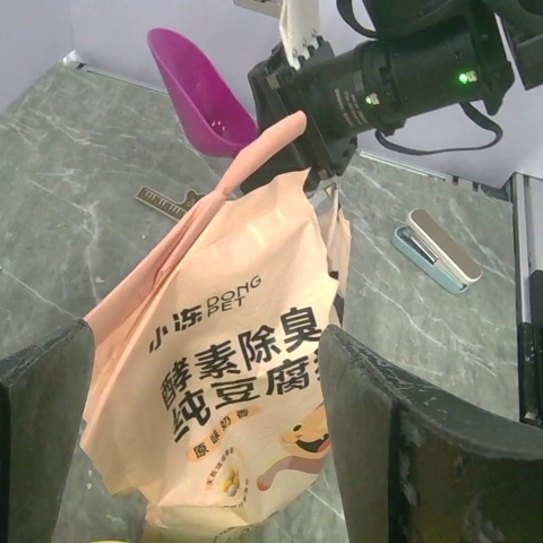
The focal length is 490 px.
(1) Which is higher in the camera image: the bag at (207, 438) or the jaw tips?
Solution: the jaw tips
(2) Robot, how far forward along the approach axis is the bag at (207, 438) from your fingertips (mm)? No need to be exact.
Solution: 24
